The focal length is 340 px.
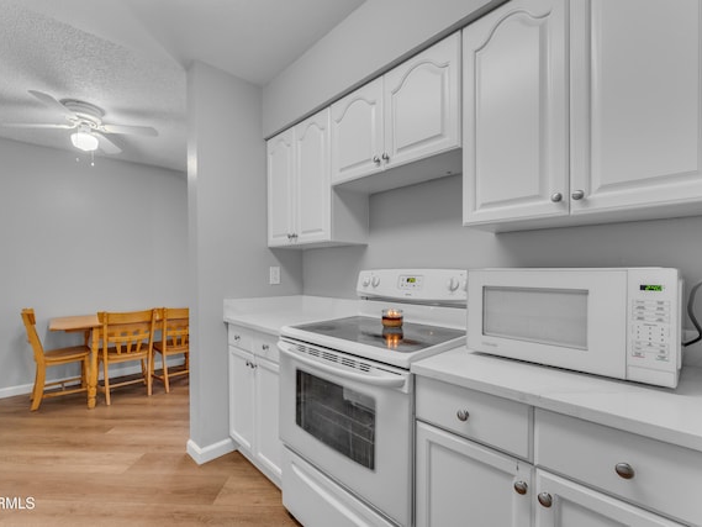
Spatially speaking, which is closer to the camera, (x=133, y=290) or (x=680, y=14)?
(x=680, y=14)

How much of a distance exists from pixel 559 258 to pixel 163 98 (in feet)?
9.37

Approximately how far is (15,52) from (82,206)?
200cm

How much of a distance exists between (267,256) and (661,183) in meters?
2.09

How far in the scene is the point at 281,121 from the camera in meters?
2.25

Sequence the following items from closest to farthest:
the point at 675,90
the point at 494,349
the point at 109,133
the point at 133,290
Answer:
1. the point at 675,90
2. the point at 494,349
3. the point at 109,133
4. the point at 133,290

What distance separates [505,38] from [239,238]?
1.81 m

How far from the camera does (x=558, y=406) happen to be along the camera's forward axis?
831mm

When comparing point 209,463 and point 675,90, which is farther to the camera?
point 209,463

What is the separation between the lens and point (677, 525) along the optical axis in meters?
0.70

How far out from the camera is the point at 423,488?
1.11 m

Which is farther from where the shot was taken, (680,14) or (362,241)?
(362,241)

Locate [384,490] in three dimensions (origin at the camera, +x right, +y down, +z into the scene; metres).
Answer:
(0.11, 0.79, 1.19)

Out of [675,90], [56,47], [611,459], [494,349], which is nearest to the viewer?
[611,459]

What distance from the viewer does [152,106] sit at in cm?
270

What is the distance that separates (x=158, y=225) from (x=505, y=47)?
420 centimetres

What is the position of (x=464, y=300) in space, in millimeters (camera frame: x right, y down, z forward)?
(529, 173, 1608)

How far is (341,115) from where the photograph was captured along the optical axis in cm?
187

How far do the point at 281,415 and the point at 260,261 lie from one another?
1115 mm

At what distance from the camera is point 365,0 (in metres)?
1.70

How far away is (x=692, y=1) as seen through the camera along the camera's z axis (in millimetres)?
889

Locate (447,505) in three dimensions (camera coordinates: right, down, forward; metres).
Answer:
(0.30, 0.75, 1.06)

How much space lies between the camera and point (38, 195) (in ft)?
11.1
